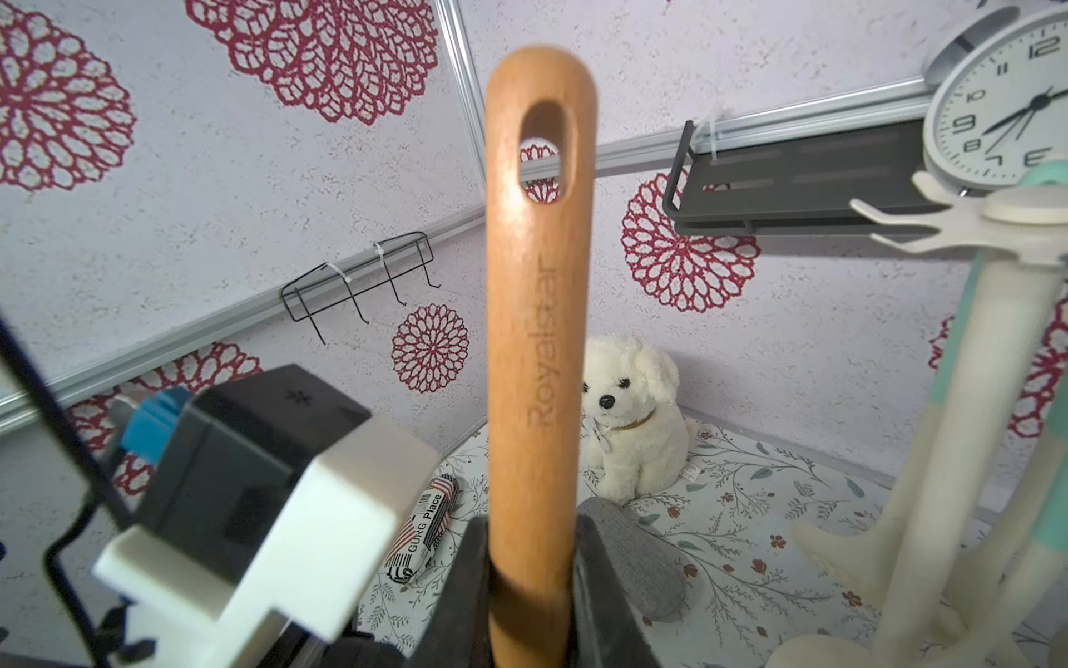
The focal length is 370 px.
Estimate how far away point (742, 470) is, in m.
0.537
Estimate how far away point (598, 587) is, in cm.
7.0
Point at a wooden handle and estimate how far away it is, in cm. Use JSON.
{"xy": [543, 91], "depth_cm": 6.0}
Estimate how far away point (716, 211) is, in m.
0.409
